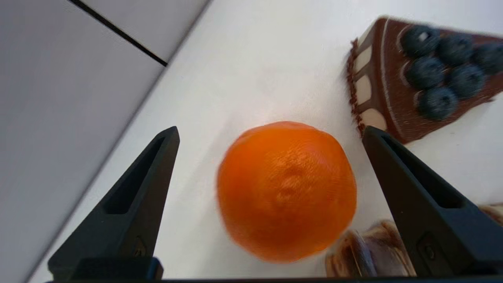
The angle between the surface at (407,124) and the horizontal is 4°.
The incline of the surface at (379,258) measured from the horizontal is 36°.
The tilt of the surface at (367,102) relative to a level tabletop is 84°.
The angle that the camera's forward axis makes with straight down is 11°.
